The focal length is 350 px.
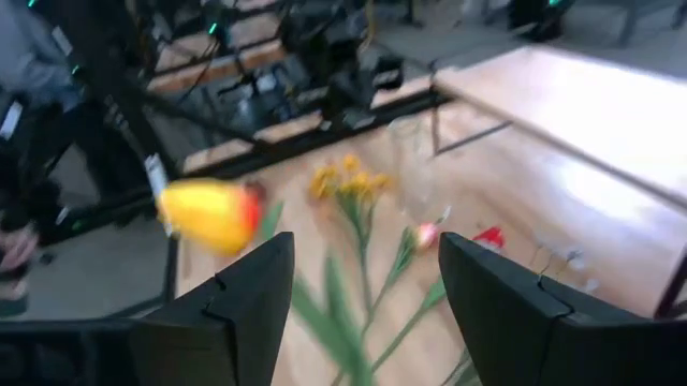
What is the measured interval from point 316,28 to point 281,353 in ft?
1.535

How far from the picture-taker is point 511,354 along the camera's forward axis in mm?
71

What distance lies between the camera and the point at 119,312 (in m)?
1.606

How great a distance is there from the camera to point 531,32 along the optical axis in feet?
10.663

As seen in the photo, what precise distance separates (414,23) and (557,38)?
6.395 ft

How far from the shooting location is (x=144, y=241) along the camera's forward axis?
2.008 meters

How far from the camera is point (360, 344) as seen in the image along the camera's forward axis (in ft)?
1.324

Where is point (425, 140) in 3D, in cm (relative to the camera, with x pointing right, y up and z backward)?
(17.0, 10.1, -70.9)

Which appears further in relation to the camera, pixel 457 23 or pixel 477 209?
pixel 457 23

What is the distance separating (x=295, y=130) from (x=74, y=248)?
201.9cm

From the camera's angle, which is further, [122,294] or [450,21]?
[450,21]

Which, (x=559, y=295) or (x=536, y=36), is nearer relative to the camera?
(x=559, y=295)

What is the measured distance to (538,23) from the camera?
3184 millimetres

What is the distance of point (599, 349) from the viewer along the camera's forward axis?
51 millimetres

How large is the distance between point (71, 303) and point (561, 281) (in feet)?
6.958

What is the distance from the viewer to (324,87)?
0.546 meters

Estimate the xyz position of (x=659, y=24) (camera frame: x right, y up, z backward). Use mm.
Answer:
(2662, 1395, -2893)
